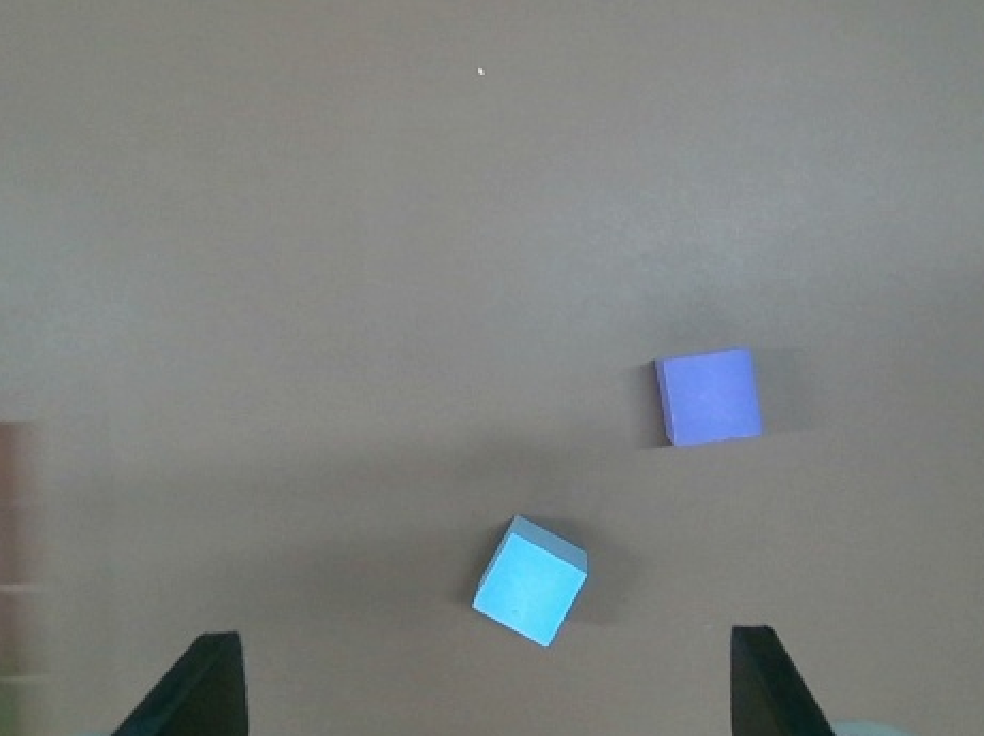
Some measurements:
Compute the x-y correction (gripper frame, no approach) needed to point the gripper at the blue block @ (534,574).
right: 0.9 centimetres, down: 14.5 centimetres
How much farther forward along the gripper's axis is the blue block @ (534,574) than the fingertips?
around 38.8 centimetres
